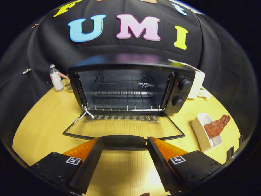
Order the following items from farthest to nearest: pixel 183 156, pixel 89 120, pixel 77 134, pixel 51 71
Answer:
pixel 51 71 > pixel 89 120 > pixel 77 134 > pixel 183 156

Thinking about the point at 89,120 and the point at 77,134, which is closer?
the point at 77,134

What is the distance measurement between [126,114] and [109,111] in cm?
5.8

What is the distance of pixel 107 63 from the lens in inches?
7.25

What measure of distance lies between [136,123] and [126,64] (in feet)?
0.664

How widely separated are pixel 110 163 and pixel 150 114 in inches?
8.47

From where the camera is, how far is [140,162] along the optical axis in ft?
0.563

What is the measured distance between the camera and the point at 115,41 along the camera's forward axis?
56.1cm

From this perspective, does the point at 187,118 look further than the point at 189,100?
No

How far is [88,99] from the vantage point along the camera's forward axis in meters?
0.272

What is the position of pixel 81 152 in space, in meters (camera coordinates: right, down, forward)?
(-0.058, 0.075, 0.079)

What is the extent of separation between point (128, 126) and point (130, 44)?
0.654 meters

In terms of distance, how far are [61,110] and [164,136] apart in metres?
0.411

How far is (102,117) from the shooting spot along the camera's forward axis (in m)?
0.293

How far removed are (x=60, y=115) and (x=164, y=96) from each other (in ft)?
1.286

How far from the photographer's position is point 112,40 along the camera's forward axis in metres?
0.552

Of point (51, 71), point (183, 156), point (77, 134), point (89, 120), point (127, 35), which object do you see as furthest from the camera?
point (127, 35)

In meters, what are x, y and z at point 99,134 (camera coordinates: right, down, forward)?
(-0.090, 0.121, 0.234)

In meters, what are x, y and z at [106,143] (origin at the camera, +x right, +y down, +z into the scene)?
(-0.041, 0.091, 0.139)

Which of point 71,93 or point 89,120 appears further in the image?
point 71,93

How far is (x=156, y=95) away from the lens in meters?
0.334

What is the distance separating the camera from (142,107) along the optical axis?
30.6 centimetres

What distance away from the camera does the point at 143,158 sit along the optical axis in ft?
0.596
